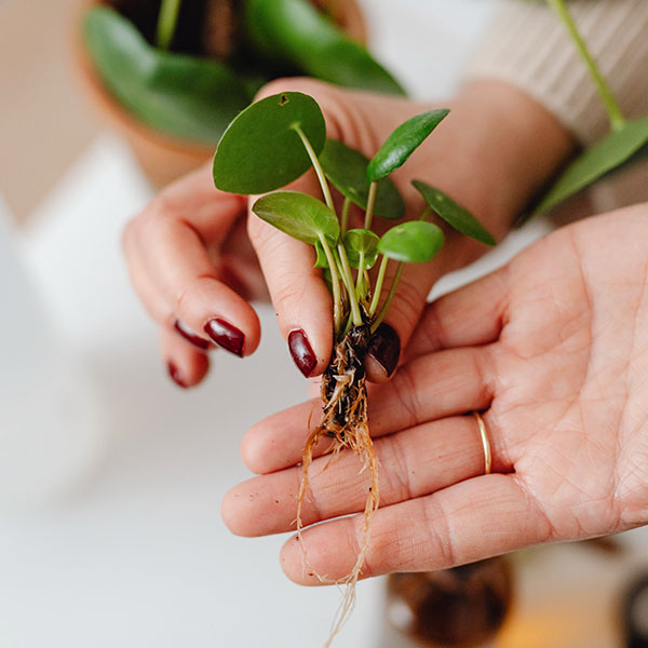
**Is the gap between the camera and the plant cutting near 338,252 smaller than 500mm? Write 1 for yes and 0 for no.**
1

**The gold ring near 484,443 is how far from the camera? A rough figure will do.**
~330mm

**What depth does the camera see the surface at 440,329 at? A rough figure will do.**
~348mm

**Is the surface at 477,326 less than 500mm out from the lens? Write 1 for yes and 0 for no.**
1

